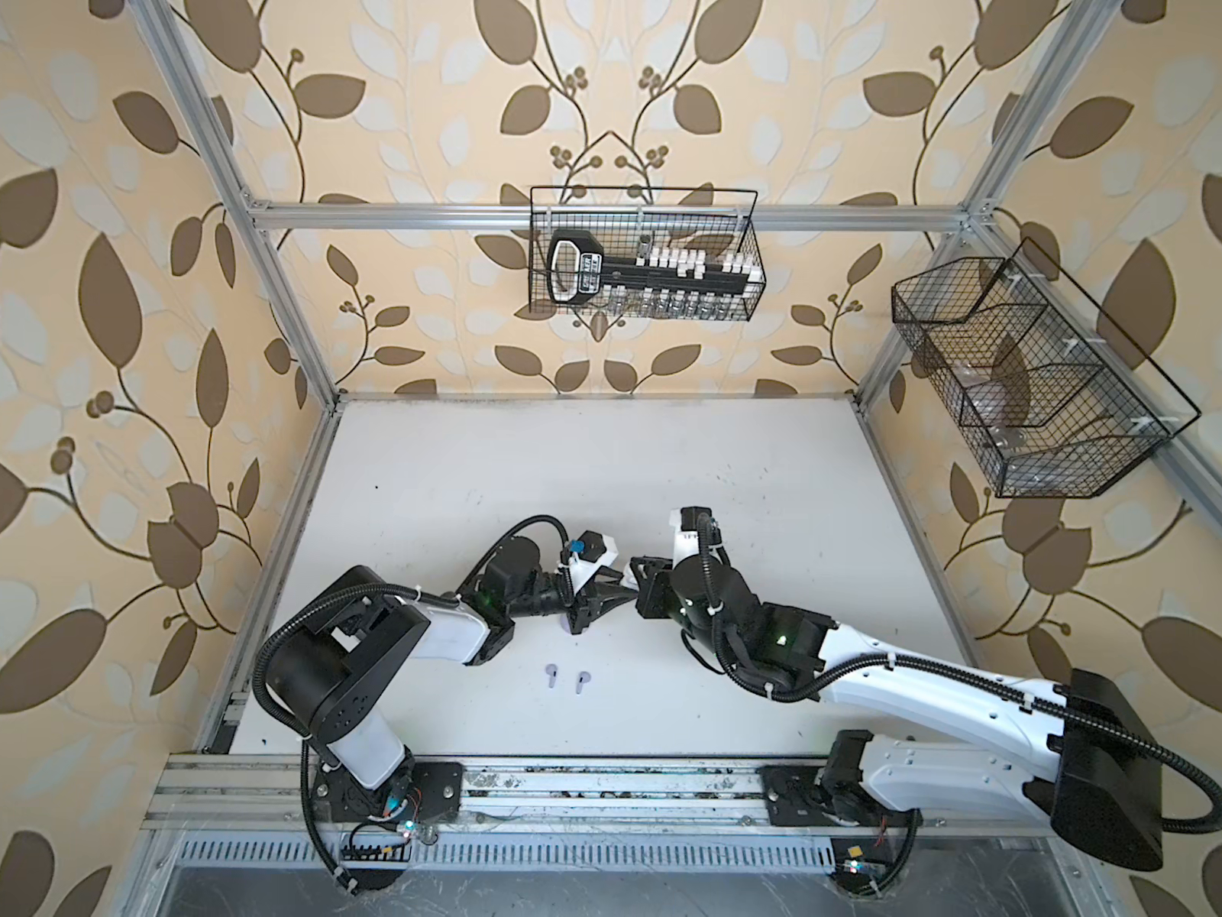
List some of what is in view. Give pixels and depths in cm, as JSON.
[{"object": "aluminium base rail", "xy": [622, 817], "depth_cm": 74.6}]
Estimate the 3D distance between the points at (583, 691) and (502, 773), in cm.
15.8
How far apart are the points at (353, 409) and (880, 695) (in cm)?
108.1
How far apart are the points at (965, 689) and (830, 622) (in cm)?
12.0
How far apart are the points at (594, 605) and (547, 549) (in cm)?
10.4
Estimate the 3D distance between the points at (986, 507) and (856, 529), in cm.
19.5
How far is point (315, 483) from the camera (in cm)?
110.8
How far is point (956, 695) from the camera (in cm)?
46.7
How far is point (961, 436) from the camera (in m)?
0.751
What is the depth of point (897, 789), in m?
0.597
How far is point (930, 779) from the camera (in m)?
0.560
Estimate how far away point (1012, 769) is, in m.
0.496
